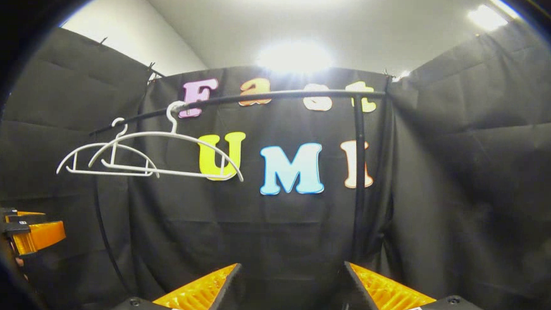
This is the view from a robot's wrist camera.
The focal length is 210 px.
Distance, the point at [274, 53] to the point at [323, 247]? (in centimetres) roughly 291.1 centimetres
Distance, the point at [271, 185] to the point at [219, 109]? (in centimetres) roughly 64.1 centimetres
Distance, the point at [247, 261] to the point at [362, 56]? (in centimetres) roughly 314.7 centimetres
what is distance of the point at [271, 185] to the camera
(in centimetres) roughly 106.0 centimetres
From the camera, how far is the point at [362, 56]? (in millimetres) roughly 2505 millimetres
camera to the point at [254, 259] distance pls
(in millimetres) roughly 935 millimetres
